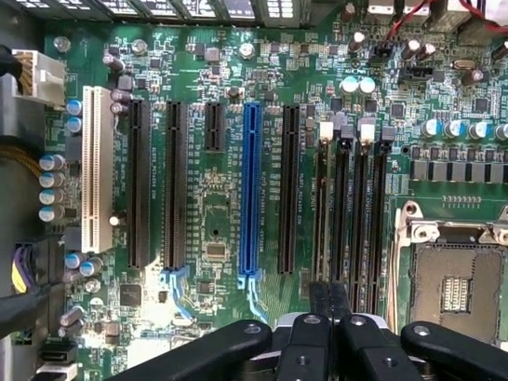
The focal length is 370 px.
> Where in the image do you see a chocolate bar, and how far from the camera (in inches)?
This photo doesn't show any chocolate bar.
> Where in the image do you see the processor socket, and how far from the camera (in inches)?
x=458, y=283, 7.9 inches
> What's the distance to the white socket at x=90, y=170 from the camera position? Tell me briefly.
The distance between the lens and the white socket at x=90, y=170 is 7.3 inches.
